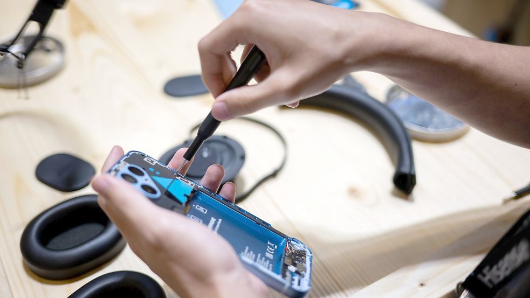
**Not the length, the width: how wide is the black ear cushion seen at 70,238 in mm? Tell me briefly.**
Close to 76 mm.

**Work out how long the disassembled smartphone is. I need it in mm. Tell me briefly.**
160 mm or so.

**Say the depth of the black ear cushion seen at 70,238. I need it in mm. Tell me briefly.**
I'd say 450 mm.

